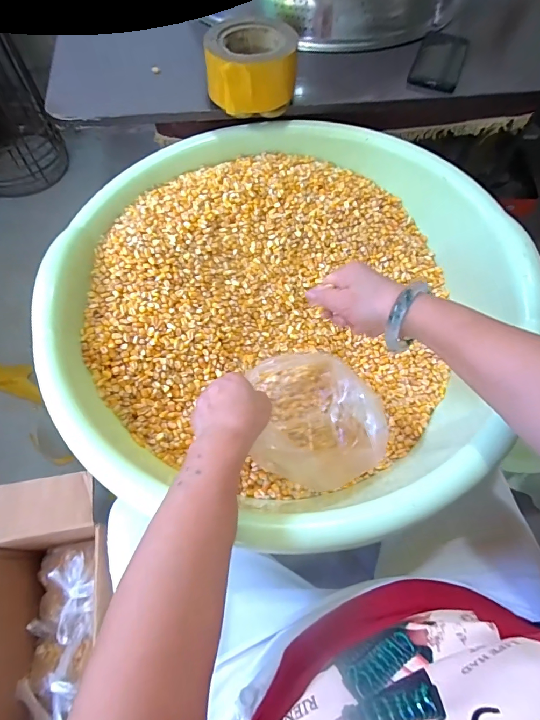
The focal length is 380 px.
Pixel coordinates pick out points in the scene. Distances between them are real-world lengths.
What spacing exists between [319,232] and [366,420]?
29.3 centimetres

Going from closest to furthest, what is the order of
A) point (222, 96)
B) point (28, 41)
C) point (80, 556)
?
1. point (222, 96)
2. point (80, 556)
3. point (28, 41)

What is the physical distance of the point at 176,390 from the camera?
0.475 meters

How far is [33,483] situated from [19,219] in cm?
102.1

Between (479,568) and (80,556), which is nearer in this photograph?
(479,568)

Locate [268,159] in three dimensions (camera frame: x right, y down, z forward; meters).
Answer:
(-0.002, -0.306, 0.573)

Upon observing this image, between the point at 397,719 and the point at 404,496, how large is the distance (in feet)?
0.552

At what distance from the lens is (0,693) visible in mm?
538

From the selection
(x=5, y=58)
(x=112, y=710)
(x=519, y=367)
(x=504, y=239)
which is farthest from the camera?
(x=5, y=58)

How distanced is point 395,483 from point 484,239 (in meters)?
0.327

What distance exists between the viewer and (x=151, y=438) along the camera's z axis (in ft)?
1.451

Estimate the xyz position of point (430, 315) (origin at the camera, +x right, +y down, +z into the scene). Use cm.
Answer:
(14.2, -4.0, 33.3)

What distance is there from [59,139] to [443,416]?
1568mm

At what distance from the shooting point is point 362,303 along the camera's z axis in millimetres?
353

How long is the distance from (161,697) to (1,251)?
133.1 centimetres

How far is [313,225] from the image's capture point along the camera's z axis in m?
0.565

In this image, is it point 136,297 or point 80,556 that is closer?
point 136,297

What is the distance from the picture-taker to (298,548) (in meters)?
0.328

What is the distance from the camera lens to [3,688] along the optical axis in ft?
1.787

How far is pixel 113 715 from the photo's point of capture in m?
0.190

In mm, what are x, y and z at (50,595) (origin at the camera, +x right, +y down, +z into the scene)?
(-370, 397, 631)

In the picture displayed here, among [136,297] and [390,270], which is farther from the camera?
[390,270]

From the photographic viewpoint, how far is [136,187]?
0.531m
